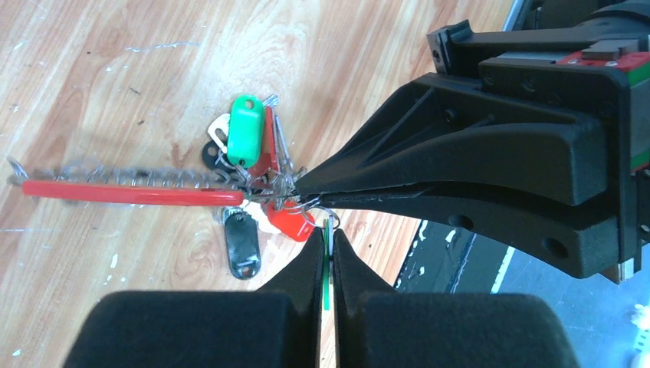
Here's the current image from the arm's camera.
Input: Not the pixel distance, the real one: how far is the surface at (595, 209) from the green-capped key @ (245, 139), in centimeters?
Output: 18.5 cm.
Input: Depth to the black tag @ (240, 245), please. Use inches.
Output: 9.2 in.
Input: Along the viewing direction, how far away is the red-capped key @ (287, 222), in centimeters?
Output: 23.9 cm.
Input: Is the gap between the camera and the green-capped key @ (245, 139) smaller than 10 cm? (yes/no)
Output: No.
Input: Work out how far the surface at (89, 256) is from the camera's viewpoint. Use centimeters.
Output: 19.9 cm.
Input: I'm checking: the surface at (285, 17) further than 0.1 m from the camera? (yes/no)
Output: Yes.
